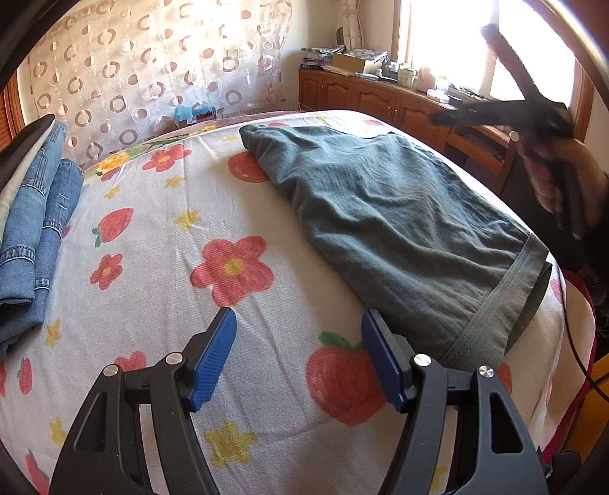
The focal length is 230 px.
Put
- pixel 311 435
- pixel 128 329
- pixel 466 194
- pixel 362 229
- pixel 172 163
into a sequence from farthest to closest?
1. pixel 172 163
2. pixel 466 194
3. pixel 362 229
4. pixel 128 329
5. pixel 311 435

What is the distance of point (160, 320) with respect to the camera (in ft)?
0.45

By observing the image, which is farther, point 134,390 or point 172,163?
point 172,163

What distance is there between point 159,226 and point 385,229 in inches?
7.80

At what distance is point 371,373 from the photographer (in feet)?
0.39

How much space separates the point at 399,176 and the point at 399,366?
0.23 metres

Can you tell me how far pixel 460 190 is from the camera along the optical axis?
236mm

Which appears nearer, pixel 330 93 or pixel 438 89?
pixel 438 89

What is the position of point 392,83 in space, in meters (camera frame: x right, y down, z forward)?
(0.755, -1.387, 1.412)

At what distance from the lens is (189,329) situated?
0.13m

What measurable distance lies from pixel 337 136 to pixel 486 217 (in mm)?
211

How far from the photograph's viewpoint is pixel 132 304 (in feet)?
0.46

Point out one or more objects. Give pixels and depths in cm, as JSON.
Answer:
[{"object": "flowered white sheet", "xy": [213, 236], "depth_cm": 18.6}, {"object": "grey-green pants", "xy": [392, 232], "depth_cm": 16.8}]

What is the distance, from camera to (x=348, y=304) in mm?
151

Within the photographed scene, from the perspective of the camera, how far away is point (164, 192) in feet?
0.75

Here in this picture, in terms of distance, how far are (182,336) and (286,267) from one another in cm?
8.7

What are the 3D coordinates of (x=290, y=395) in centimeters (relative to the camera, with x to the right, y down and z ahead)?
(-0.5, 7.6, 11.2)

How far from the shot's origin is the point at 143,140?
1629mm
